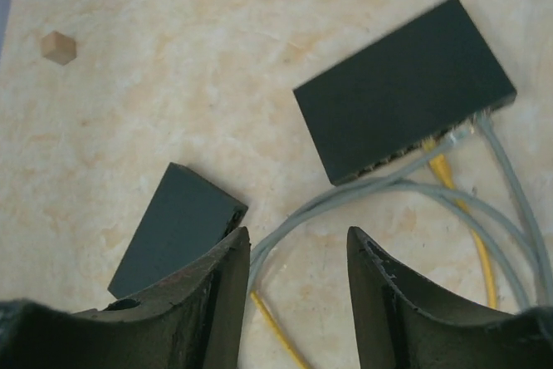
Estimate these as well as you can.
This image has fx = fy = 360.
Could you estimate how far the black switch box at 404,90 is from the fingertips of the gripper (millimetres)? Answer in a sentence.
Answer: The straight-line distance between the gripper tips and the black switch box at 404,90 is 194 millimeters.
